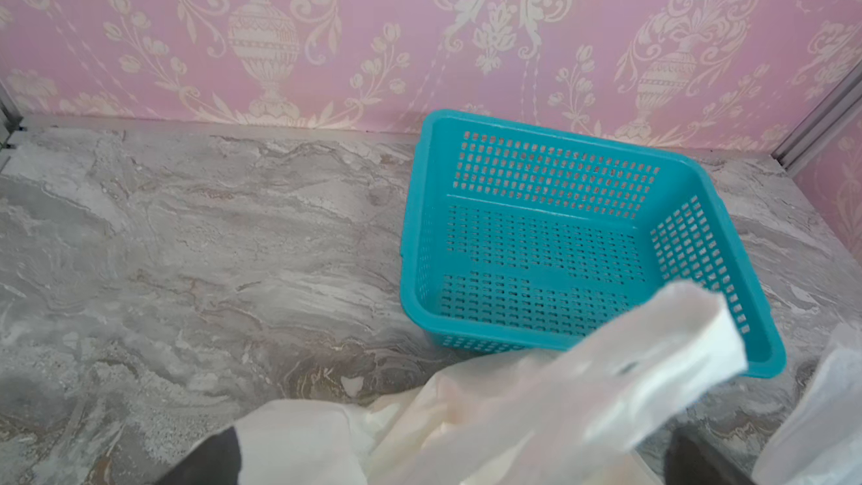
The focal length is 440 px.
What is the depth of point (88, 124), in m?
0.563
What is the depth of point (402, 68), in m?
0.597
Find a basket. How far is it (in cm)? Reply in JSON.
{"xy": [555, 224], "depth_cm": 59.3}
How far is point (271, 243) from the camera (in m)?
0.495
